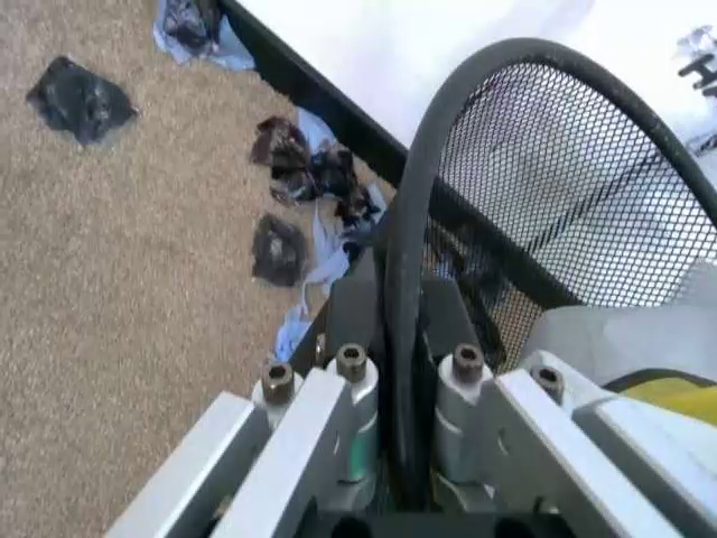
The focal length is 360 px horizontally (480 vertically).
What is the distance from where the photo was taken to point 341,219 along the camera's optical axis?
0.437m

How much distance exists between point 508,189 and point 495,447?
0.428 m

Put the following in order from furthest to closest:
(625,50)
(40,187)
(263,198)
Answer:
1. (263,198)
2. (40,187)
3. (625,50)

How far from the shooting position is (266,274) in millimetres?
381

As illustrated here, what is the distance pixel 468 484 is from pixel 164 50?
1.461 feet

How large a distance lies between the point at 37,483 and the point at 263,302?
0.650ft

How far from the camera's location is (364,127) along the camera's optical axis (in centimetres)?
44.8

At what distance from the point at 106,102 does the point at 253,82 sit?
0.505 feet

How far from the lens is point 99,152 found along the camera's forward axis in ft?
1.104

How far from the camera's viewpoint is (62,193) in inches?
12.35

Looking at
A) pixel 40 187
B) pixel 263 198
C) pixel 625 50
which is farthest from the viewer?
pixel 263 198

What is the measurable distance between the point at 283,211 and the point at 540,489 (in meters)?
0.372

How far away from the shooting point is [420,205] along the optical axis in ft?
0.354

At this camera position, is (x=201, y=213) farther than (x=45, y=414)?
Yes

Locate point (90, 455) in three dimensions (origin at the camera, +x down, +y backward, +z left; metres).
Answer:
(0.106, -0.276, 0.206)

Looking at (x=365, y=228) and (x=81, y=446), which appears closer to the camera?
(x=81, y=446)

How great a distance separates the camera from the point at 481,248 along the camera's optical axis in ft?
1.724

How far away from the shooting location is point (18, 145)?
0.308 m

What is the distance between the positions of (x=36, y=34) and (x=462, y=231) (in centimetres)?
50.1

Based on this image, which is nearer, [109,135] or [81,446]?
[81,446]

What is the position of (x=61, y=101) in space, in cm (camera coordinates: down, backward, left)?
(-11.8, -33.1, 27.4)

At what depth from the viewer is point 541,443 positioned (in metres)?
0.061

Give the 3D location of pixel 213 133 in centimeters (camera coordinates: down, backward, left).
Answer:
(-11.3, -39.6, 15.8)
